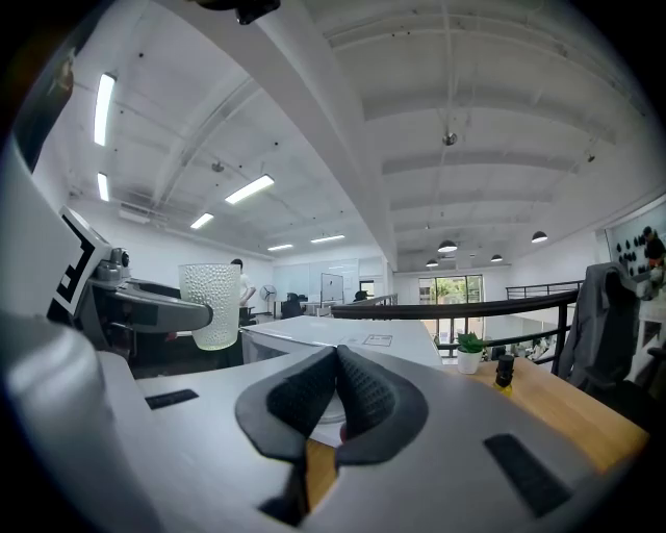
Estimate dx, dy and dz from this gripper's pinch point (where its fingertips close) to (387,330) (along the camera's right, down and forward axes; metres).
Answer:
(0.139, 0.109, 0.268)

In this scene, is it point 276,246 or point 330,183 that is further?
point 276,246

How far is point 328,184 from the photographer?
3.804 metres

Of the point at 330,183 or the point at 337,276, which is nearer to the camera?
the point at 330,183

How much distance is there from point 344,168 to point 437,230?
19.048ft

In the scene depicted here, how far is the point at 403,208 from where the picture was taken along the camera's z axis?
459.5 centimetres

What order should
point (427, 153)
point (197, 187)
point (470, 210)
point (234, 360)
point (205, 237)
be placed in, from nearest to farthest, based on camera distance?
1. point (234, 360)
2. point (427, 153)
3. point (197, 187)
4. point (470, 210)
5. point (205, 237)

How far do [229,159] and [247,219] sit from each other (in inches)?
112.33

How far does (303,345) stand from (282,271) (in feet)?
23.491

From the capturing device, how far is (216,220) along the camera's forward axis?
5.052 meters

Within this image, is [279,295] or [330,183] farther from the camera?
[279,295]

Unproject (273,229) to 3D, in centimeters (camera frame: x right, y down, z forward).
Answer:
(-260.5, -155.3, 617.0)

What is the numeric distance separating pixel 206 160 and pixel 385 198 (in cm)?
459.4

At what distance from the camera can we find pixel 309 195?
165.37 inches

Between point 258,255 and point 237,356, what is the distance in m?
7.143

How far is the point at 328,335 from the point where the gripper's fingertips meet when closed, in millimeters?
254

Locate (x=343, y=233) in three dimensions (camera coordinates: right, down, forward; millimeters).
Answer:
(329, -1376, 6406)

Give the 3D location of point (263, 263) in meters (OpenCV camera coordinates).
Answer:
(-3.390, -0.143, 6.998)

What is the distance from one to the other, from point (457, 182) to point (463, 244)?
3.931 m

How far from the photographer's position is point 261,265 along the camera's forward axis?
689.5 centimetres

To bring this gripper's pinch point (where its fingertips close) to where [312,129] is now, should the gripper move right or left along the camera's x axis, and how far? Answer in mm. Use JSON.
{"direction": "left", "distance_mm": 157}

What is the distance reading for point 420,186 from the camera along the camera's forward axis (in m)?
3.600

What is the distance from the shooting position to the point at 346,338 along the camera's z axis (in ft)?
1.033

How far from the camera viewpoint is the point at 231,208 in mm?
4473

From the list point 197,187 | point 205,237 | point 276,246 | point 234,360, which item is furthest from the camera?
point 276,246

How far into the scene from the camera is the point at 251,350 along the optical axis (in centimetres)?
35.4

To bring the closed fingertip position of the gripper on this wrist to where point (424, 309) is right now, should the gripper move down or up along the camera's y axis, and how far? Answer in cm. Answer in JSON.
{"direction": "down", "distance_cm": 19.4}
